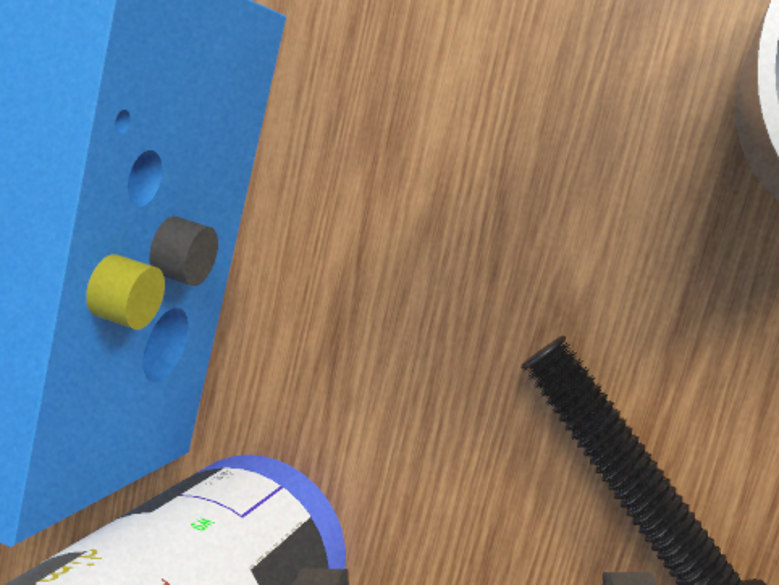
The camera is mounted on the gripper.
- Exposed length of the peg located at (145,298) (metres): 0.011
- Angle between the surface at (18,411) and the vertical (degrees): 90
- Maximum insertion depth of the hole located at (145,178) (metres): 0.008
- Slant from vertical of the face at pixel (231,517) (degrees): 0
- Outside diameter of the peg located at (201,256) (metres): 0.017
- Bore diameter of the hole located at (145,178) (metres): 0.015
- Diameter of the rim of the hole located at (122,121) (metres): 0.006
